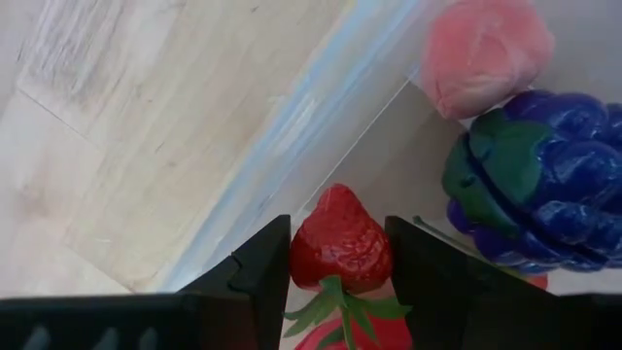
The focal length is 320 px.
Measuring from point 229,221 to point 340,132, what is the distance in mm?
60

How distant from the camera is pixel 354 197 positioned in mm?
101

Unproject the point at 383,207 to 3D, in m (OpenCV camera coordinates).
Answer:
(0.026, 0.011, 0.120)

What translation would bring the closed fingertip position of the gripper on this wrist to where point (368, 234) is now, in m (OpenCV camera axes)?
(0.006, -0.003, -0.020)

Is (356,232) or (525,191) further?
(356,232)

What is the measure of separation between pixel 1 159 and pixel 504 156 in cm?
19.9

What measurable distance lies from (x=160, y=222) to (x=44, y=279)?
8.0 centimetres

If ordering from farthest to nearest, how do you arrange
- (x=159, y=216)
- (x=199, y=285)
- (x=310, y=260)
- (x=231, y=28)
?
(x=159, y=216), (x=231, y=28), (x=310, y=260), (x=199, y=285)

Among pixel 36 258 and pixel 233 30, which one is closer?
pixel 233 30

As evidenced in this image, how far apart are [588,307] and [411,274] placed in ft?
0.164

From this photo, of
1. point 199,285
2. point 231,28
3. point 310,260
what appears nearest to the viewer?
point 199,285

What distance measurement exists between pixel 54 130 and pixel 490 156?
16.5cm

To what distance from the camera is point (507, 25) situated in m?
0.074

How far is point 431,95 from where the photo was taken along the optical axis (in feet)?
0.307

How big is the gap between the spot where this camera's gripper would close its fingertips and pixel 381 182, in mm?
24

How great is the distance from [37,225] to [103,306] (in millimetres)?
158

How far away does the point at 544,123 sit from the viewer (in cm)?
7.0

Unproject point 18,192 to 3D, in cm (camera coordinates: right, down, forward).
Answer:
(-13.8, 0.7, 14.5)

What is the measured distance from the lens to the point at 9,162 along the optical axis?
141 millimetres

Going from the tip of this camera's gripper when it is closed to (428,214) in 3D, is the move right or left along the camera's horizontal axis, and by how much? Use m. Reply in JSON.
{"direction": "right", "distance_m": 0.032}

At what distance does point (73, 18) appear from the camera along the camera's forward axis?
118mm

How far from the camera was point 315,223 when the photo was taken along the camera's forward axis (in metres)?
0.093

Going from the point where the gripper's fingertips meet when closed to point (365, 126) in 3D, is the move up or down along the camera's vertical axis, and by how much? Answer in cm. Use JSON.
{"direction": "up", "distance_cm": 3.7}

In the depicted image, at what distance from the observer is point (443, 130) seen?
10.8 centimetres

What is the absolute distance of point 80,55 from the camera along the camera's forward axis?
0.122 metres

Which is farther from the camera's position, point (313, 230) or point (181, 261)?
point (181, 261)

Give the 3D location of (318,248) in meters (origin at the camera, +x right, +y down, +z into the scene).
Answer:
(0.001, 0.020, 0.088)
